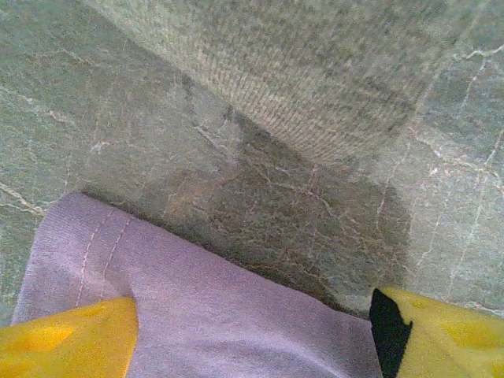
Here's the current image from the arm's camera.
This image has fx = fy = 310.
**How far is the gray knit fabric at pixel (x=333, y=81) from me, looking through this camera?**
Maybe 1.7 inches.

